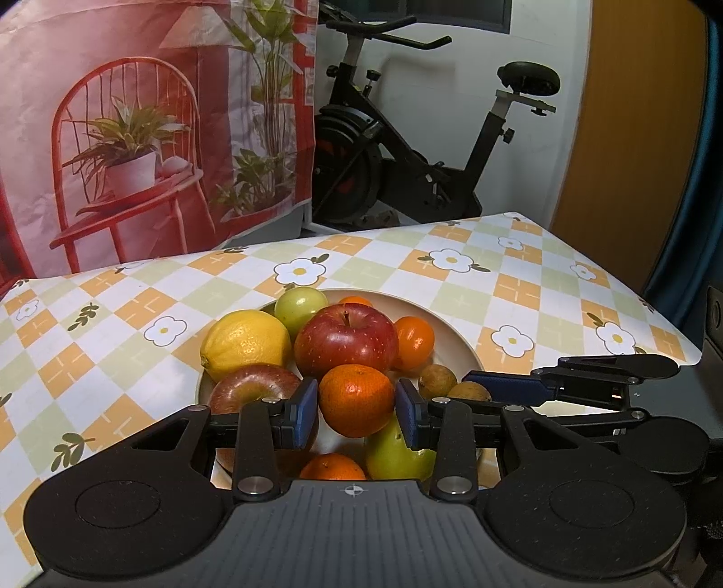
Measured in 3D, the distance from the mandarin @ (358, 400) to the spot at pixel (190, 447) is 3 inches.
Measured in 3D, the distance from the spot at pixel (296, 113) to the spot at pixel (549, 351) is 43 inches.
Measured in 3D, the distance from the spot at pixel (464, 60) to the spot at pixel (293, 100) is 28 inches.
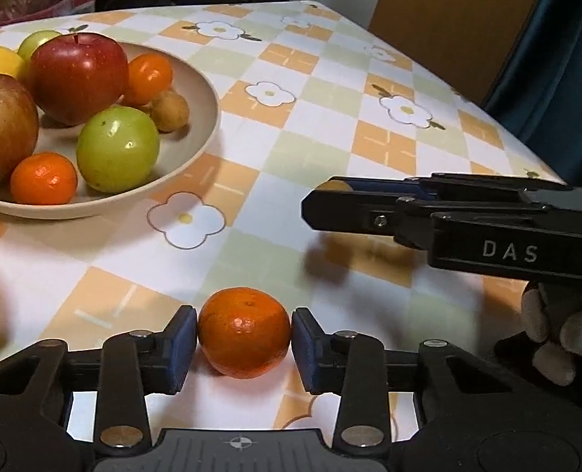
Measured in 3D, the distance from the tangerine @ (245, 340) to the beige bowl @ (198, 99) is 8 inches.
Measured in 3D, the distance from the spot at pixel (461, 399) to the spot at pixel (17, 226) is 9 inches.
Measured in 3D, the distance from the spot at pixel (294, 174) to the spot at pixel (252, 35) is 9 inches.
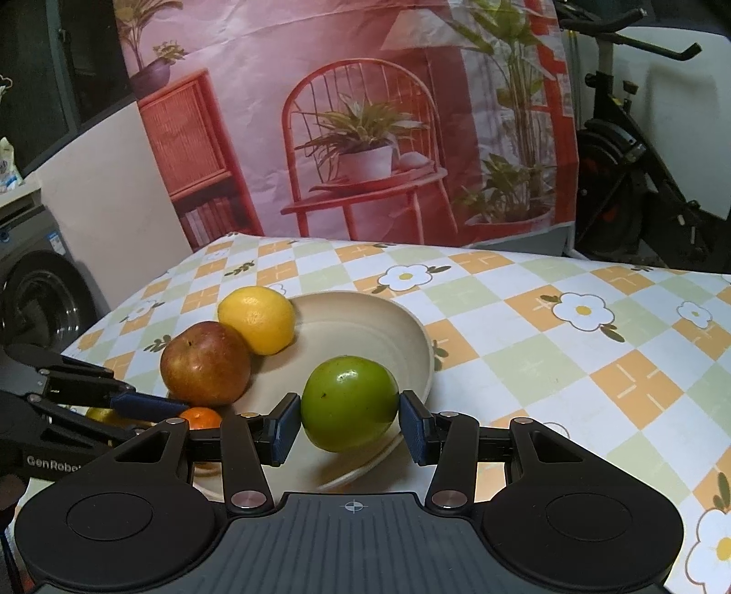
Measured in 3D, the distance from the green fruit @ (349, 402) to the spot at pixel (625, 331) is 9 inches.
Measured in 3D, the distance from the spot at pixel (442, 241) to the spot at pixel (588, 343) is 32 inches.
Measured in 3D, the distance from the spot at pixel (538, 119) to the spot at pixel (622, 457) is 41 inches.
